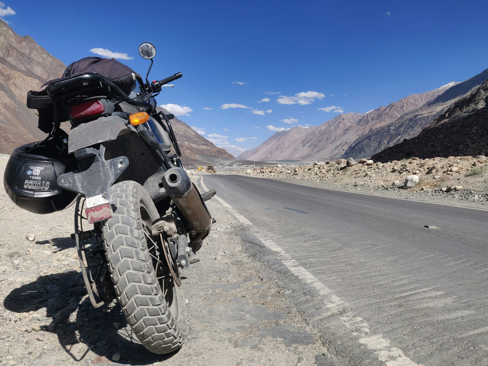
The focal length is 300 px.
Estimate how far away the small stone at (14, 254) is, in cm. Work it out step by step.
Endpoints: (6, 254), (21, 253)
True size ≈ 17.2 cm
Apparent size = sqrt((21 - 6)^2 + (254 - 253)^2) = 15 px
Depth = focal length * true size / apparent size = 300 * 17.2 / 15 = 344.0 cm
